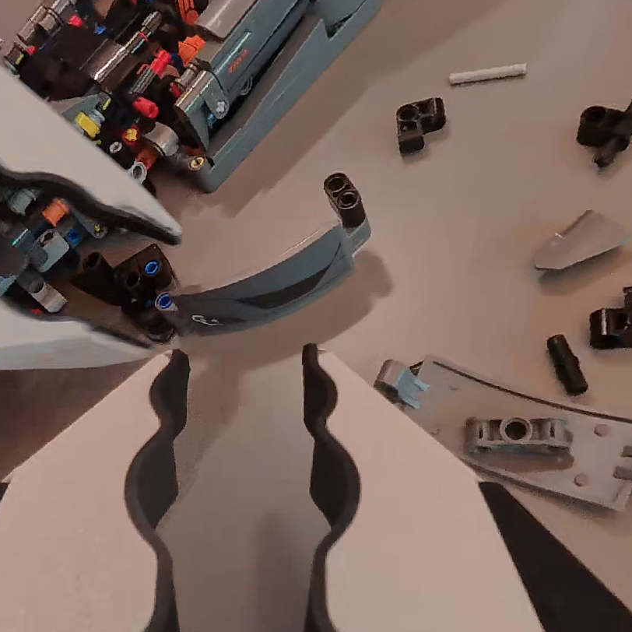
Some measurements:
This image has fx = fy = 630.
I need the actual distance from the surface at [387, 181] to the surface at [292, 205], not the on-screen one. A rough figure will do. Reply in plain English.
I'd say 3 cm.
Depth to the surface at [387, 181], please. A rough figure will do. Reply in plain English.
The surface at [387, 181] sits about 22 cm away.
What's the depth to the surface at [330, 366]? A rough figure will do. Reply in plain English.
It's roughly 12 cm from the lens.
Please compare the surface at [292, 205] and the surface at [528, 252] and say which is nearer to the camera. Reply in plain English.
The surface at [528, 252] is the nearer one.
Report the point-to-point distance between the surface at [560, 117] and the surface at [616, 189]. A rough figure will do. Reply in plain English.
Roughly 3 cm in a straight line.
